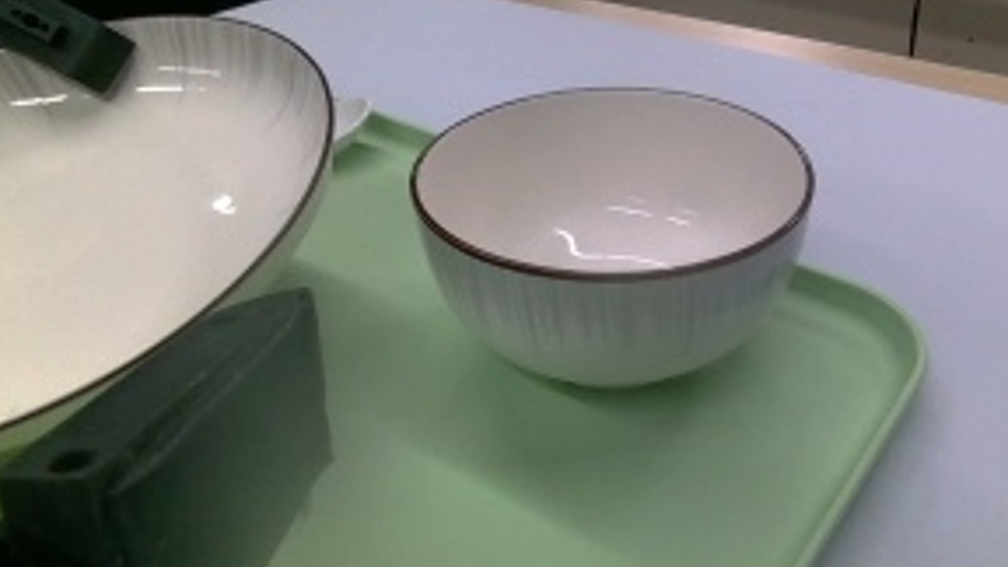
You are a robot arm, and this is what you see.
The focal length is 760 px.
In reality, the white bowl seen at (610, 218) is 10.0 centimetres wide.
In camera coordinates, the plate seen at (54, 215) has a depth of 25.8 centimetres.
